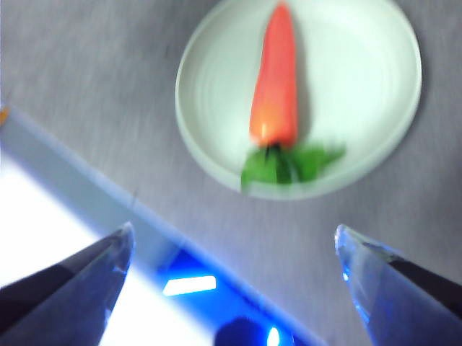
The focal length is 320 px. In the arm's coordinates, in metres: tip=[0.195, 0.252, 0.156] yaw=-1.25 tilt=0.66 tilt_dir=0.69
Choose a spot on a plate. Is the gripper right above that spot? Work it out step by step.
Plate: at (359, 65)
Where the gripper would land: (282, 244)
Gap right in the picture: about 0.069 m
Gap up in the picture: about 0.145 m
Picture right, in the arm's axes = (cos(yaw), sin(yaw)) = (cos(-1.25), sin(-1.25)) = (0.315, -0.949)
Picture up, in the arm's axes = (-sin(yaw), cos(yaw)) = (0.949, 0.315)
Move = gap right * picture right + gap up * picture up = 0.069 * (0.315, -0.949) + 0.145 * (0.949, 0.315) = (0.159, -0.020) m
Goal = tip + move = (0.195, 0.252) + (0.159, -0.020) = (0.354, 0.232) m
Distance to move = sqrt(0.159^2 + (-0.020)^2) = 0.160 m
Lined up (within 0.02 m)? 0.160 >= 0.02, so no
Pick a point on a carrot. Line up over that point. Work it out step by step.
Carrot: at (273, 117)
Where the gripper would land: (282, 244)
Gap right in the picture: about 0.001 m
Gap up in the picture: about 0.094 m
Picture right, in the arm's axes = (cos(yaw), sin(yaw)) = (cos(-1.25), sin(-1.25)) = (0.315, -0.949)
Picture up, in the arm's axes = (-sin(yaw), cos(yaw)) = (0.949, 0.315)
Move = gap right * picture right + gap up * picture up = 0.001 * (0.315, -0.949) + 0.094 * (0.949, 0.315) = (0.090, 0.029) m
Goal = tip + move = (0.195, 0.252) + (0.090, 0.029) = (0.285, 0.281) m
Distance to move = sqrt(0.090^2 + 0.029^2) = 0.095 m
Lined up before the move (within 0.02 m)? 0.095 >= 0.02, so no
